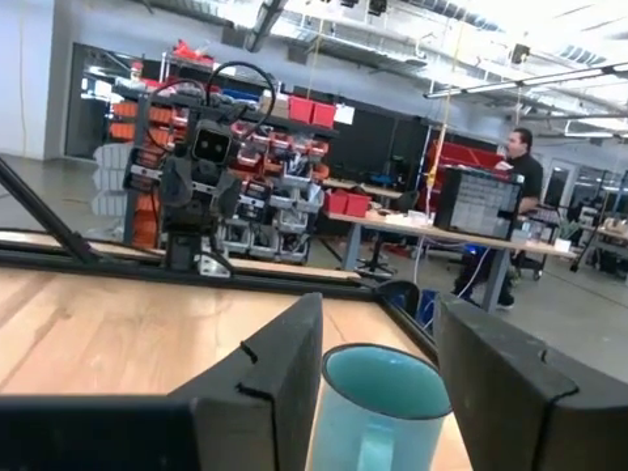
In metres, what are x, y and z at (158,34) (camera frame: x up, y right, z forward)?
(2.416, -1.858, 5.171)

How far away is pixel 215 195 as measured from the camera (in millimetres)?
534

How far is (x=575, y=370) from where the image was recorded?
6.3 centimetres

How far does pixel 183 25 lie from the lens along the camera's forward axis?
5185 millimetres

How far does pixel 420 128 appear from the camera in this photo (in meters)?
4.602

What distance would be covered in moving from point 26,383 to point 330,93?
16.419ft

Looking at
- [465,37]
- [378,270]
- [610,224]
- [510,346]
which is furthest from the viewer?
[610,224]

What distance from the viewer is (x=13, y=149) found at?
4.854m

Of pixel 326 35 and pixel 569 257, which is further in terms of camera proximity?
pixel 326 35

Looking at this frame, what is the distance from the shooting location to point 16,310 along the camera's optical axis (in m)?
0.535

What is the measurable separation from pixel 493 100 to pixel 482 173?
10.802 feet

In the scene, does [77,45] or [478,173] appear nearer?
[478,173]

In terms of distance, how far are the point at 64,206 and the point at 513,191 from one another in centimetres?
337.6

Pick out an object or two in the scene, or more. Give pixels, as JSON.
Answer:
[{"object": "person", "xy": [520, 162]}]

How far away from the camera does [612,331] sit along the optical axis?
3433mm

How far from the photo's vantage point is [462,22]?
416.5 centimetres

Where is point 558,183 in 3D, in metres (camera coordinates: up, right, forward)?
(0.652, 3.083, 5.164)

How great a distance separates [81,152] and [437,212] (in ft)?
15.009
